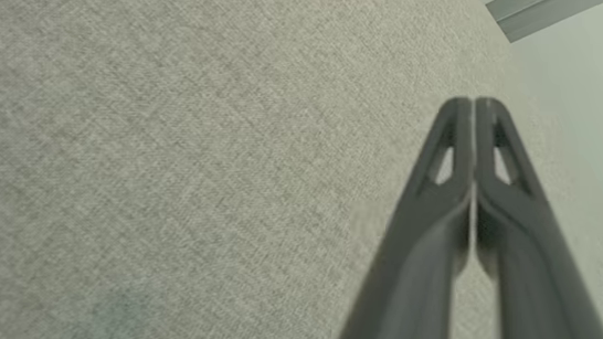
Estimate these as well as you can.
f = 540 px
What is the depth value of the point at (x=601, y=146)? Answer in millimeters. roughly 808 mm
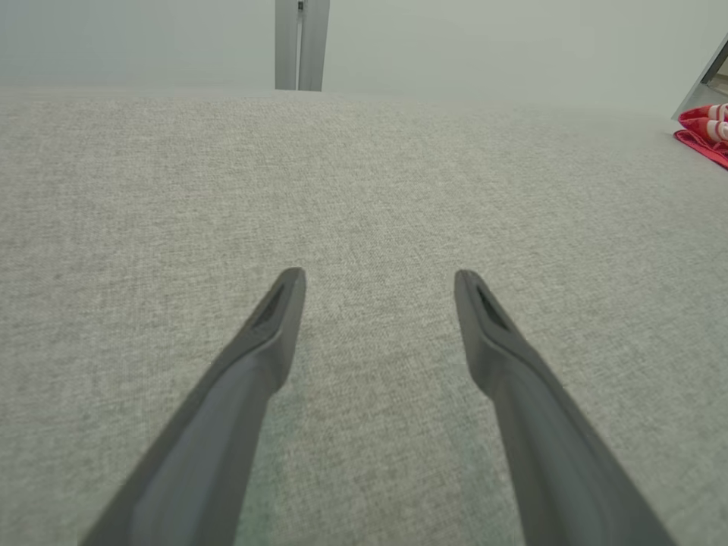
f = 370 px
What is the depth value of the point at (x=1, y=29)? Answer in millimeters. roughly 415 mm
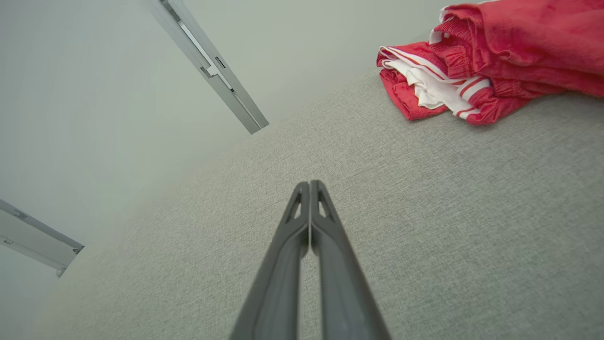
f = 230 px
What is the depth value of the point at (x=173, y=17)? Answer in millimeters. roughly 595 mm
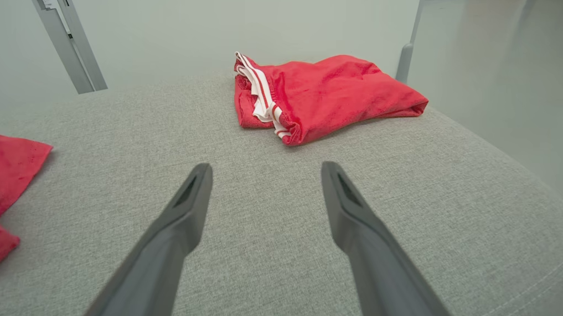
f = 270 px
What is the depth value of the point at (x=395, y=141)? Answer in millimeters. roughly 299 mm
